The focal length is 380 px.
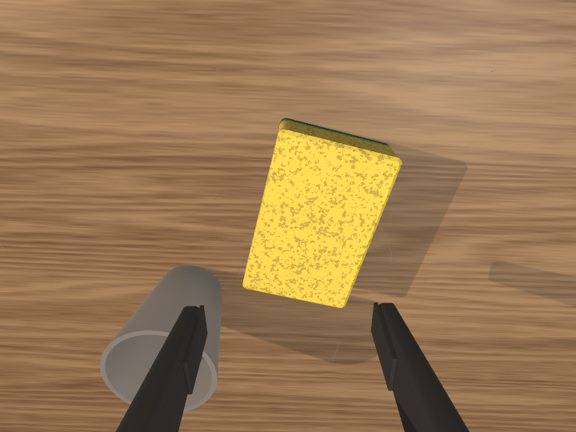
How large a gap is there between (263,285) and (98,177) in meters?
0.131

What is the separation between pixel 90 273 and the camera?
11.21 inches

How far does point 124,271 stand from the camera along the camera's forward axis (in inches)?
11.17

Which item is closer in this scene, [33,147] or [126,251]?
[33,147]

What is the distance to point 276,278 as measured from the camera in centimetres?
24.4

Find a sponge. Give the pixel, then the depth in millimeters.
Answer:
(318, 213), 223 millimeters

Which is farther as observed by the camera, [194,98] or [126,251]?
[126,251]

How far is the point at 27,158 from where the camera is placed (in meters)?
0.245

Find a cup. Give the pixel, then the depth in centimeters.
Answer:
[160, 320], 21.4 centimeters

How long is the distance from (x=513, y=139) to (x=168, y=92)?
21.5cm

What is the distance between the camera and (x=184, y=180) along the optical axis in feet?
0.823

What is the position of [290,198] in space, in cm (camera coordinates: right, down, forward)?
(0.1, -1.0, 21.9)

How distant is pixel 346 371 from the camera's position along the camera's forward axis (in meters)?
0.327

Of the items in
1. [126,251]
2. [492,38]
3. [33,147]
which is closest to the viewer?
[492,38]

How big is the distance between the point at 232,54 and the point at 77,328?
251 millimetres

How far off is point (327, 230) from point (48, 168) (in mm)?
188

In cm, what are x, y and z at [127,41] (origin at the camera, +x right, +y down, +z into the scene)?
(-9.1, -10.0, 21.4)

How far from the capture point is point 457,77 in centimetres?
22.0

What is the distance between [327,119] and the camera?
23.2 centimetres
